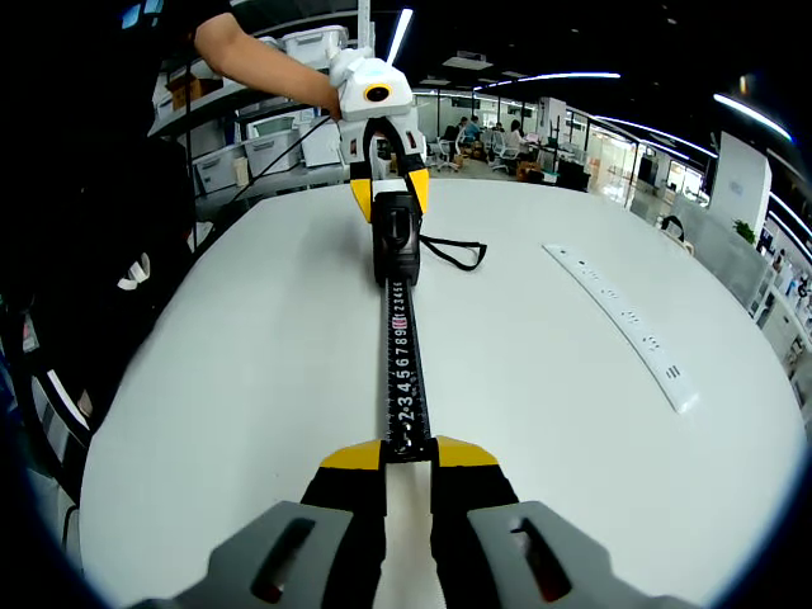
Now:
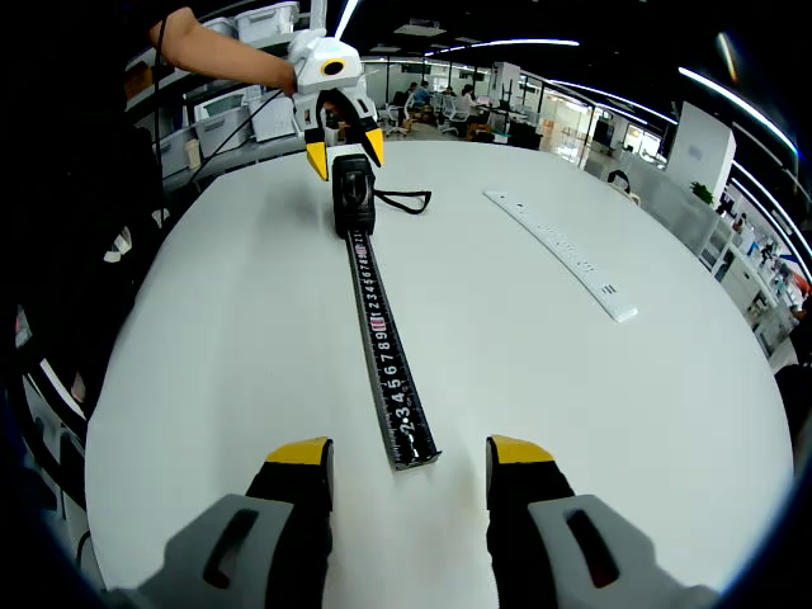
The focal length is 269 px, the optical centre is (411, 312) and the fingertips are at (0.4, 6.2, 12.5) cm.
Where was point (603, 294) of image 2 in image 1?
[667, 378]
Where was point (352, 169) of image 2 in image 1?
[394, 205]
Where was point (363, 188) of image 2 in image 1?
[406, 229]
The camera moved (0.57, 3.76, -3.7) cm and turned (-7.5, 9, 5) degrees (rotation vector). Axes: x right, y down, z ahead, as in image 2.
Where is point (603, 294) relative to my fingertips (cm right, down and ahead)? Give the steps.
Match in image 1: (667, 378)
Lens distortion: too large to triangulate
Depth ≈ 24.3 cm
Right of the camera ≈ 21.4 cm
Down from the camera ≈ -2.0 cm
Offset = (right, down, depth) - fingertips = (21.4, -2.0, 24.3) - (0.4, 6.2, 12.5) = (21.0, -8.2, 11.8) cm
Between the fingers? no
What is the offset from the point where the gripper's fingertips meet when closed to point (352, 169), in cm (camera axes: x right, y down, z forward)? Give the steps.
Match in image 1: (394, 205)
Lens distortion: too large to triangulate
Depth ≈ 24.9 cm
Right of the camera ≈ -6.2 cm
Down from the camera ≈ -15.1 cm
Offset = (right, down, depth) - fingertips = (-6.2, -15.1, 24.9) - (0.4, 6.2, 12.5) = (-6.6, -21.3, 12.4) cm
Between the fingers? no
